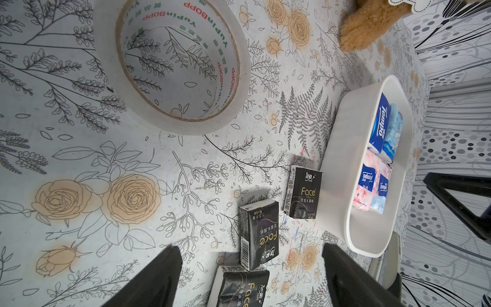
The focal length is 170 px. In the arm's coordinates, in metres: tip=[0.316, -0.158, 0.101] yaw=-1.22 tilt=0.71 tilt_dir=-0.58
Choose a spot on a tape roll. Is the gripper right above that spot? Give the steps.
Tape roll: at (173, 53)
Where the gripper would land: (195, 204)
Error right in the picture ~ -0.017 m
Error up in the picture ~ 0.129 m
Picture right, in the arm's axes = (cos(yaw), sin(yaw)) = (cos(-1.22), sin(-1.22)) = (0.344, -0.939)
Picture up, in the arm's axes = (-sin(yaw), cos(yaw)) = (0.939, 0.344)
Move = error right * picture right + error up * picture up = -0.017 * (0.344, -0.939) + 0.129 * (0.939, 0.344) = (0.115, 0.060) m
Target = tip + move = (0.316, -0.158) + (0.115, 0.060) = (0.431, -0.098) m
Length of the move = sqrt(0.115**2 + 0.060**2) = 0.130 m
Lined up (within 0.02 m)? 0.130 >= 0.02, so no
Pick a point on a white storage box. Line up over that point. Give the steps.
White storage box: at (364, 228)
Where the gripper would land: (195, 204)
Error right in the picture ~ 0.291 m
Error up in the picture ~ -0.090 m
Picture right, in the arm's axes = (cos(yaw), sin(yaw)) = (cos(-1.22), sin(-1.22)) = (0.344, -0.939)
Picture up, in the arm's axes = (-sin(yaw), cos(yaw)) = (0.939, 0.344)
Move = error right * picture right + error up * picture up = 0.291 * (0.344, -0.939) + (-0.090) * (0.939, 0.344) = (0.016, -0.304) m
Target = tip + move = (0.316, -0.158) + (0.016, -0.304) = (0.332, -0.462) m
Length of the move = sqrt(0.016**2 + (-0.304)**2) = 0.304 m
Already lined up (within 0.02 m)? 0.304 >= 0.02, so no
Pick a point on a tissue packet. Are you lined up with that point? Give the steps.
Tissue packet: at (381, 124)
Where the gripper would land: (195, 204)
Error right in the picture ~ 0.245 m
Error up in the picture ~ 0.079 m
Picture right, in the arm's axes = (cos(yaw), sin(yaw)) = (cos(-1.22), sin(-1.22)) = (0.344, -0.939)
Picture up, in the arm's axes = (-sin(yaw), cos(yaw)) = (0.939, 0.344)
Move = error right * picture right + error up * picture up = 0.245 * (0.344, -0.939) + 0.079 * (0.939, 0.344) = (0.158, -0.203) m
Target = tip + move = (0.316, -0.158) + (0.158, -0.203) = (0.474, -0.361) m
Length of the move = sqrt(0.158**2 + (-0.203)**2) = 0.257 m
Lined up (within 0.02 m)? 0.257 >= 0.02, so no
